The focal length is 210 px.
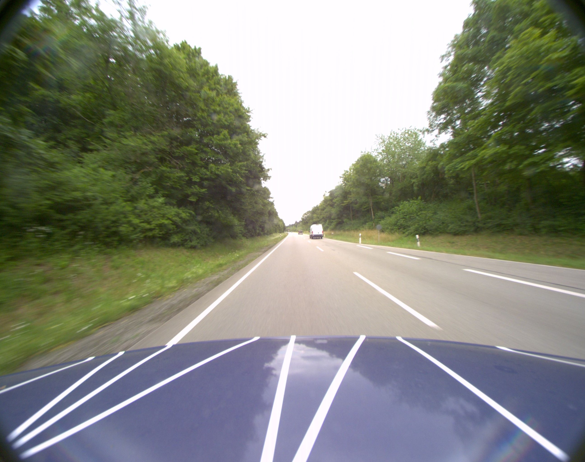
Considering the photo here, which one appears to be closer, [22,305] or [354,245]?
[22,305]

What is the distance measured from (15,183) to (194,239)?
8415mm

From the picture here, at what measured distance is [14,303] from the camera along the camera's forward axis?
4.50 meters

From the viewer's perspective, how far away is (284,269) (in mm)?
8918

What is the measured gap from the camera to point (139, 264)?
8254 millimetres

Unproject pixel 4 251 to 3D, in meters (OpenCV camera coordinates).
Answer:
(-7.46, 0.46, 5.29)

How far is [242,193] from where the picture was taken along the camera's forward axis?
17.3m

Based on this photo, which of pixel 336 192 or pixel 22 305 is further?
pixel 336 192

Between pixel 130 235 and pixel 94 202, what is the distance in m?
2.12

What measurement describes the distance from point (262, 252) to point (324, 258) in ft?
20.2

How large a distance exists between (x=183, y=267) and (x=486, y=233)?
20.2m

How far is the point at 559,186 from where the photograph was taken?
14242 mm

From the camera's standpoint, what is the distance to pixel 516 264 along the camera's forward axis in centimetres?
835

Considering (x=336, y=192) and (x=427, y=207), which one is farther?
(x=336, y=192)

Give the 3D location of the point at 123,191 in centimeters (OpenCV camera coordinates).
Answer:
(-755, -185, 909)

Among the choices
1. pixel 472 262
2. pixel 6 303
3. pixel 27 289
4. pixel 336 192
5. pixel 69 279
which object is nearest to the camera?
pixel 6 303

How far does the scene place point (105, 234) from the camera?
8.08 meters

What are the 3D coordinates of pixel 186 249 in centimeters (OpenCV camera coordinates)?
(-694, 107, 1326)

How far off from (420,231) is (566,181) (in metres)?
9.38

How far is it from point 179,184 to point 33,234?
257 inches

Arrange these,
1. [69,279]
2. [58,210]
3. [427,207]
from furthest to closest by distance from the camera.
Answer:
[427,207] > [58,210] > [69,279]

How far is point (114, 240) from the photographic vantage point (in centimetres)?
845

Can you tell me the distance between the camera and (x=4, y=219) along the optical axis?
513cm
